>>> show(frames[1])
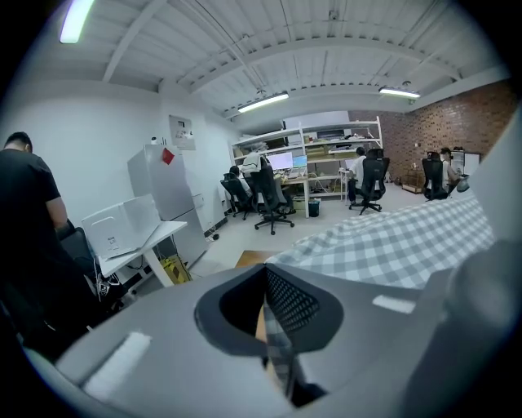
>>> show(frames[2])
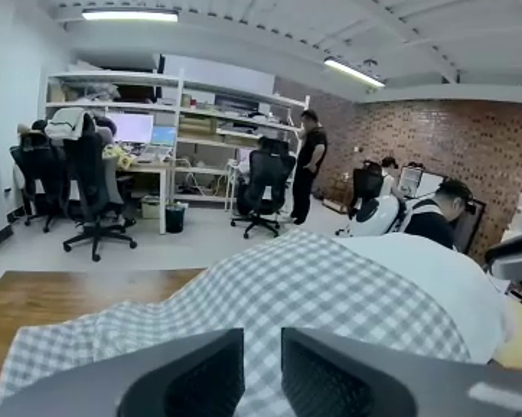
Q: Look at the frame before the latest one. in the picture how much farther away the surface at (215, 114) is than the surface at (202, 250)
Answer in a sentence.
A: Relative to the surface at (202, 250), the surface at (215, 114) is further back by 1.1 meters.
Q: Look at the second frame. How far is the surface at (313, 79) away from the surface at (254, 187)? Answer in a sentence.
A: Between the surface at (313, 79) and the surface at (254, 187), the distance is 3.1 meters.
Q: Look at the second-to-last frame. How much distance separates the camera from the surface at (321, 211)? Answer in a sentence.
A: Seen from the camera, the surface at (321, 211) lies at a depth of 2.4 meters.
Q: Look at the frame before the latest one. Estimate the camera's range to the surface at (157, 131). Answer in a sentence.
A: The surface at (157, 131) lies at roughly 1.3 meters from the camera.
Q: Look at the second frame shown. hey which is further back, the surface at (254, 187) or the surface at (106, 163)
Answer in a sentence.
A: Looking at the surface at (254, 187) and the surface at (106, 163), the one further back is the surface at (254, 187).
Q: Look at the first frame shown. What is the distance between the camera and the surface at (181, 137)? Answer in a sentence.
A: The z-distance from the camera to the surface at (181, 137) is 1.7 meters.
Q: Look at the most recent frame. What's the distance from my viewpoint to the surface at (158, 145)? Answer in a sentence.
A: The estimated depth of the surface at (158, 145) from the camera is 2.4 meters.
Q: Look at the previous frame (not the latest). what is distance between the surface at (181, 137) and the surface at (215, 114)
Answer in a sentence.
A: The real-world distance between the surface at (181, 137) and the surface at (215, 114) is approximately 1.7 meters.
